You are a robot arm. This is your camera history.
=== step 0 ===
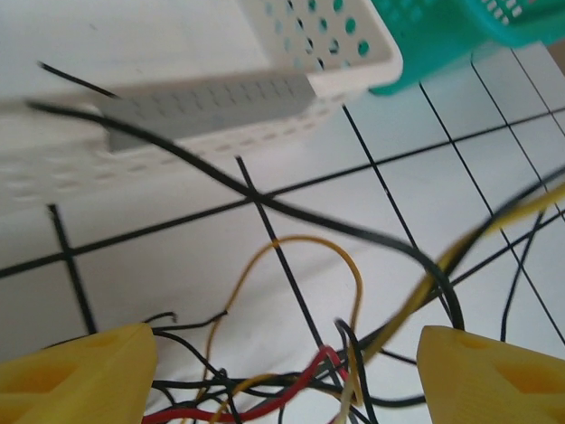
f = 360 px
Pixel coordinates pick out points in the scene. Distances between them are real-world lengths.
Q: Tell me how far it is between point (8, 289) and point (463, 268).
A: The distance from point (8, 289) to point (463, 268) is 27.2cm.
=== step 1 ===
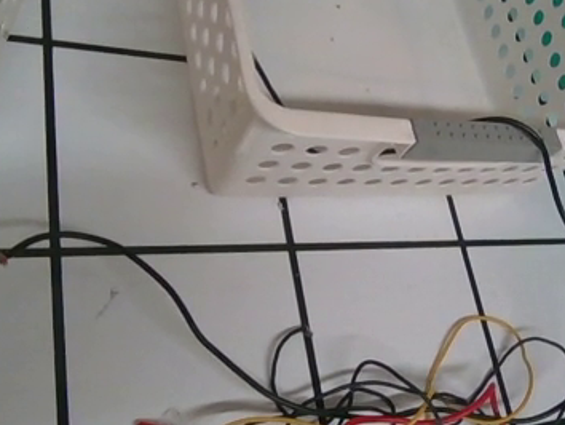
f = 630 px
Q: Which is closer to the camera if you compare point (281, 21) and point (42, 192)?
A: In the depth comparison of point (281, 21) and point (42, 192), the closer one is point (42, 192).
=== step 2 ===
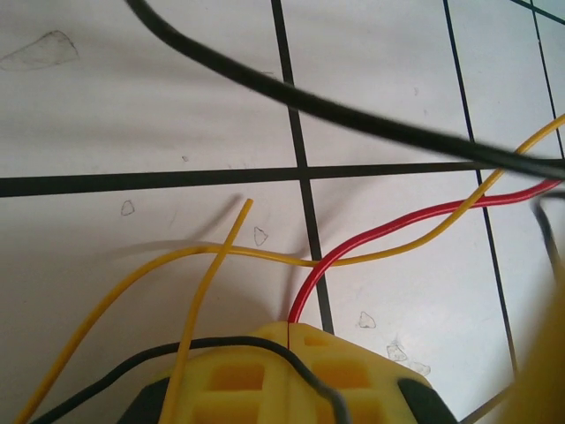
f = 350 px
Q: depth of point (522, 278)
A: From where the picture was taken, point (522, 278) is about 17.1cm away.
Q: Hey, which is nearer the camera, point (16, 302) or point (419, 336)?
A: Of point (16, 302) and point (419, 336), the lower depth value goes to point (16, 302).
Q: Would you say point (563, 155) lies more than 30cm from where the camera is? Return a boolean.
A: False
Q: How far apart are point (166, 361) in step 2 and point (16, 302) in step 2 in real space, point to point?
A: The segment joining point (166, 361) in step 2 and point (16, 302) in step 2 has a length of 3.3cm.
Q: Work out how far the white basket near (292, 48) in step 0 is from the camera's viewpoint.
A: The depth of the white basket near (292, 48) in step 0 is 22.9cm.
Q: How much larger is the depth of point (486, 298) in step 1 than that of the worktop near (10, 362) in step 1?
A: The extra depth of point (486, 298) in step 1 over the worktop near (10, 362) in step 1 is 8.9cm.
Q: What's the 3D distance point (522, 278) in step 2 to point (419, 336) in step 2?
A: The distance of point (522, 278) in step 2 from point (419, 336) in step 2 is about 8.3cm.
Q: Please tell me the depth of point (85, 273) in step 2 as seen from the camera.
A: The picture puts point (85, 273) in step 2 at a depth of 7.5cm.
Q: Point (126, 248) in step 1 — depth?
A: Point (126, 248) in step 1 has a depth from the camera of 26.6cm.
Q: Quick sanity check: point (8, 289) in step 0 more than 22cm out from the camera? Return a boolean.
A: False
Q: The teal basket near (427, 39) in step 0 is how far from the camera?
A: The z-distance from the camera to the teal basket near (427, 39) in step 0 is 21.8cm.
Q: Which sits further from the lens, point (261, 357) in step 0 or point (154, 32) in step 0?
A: Measured from the camera, the farther of point (154, 32) in step 0 and point (261, 357) in step 0 is point (154, 32) in step 0.
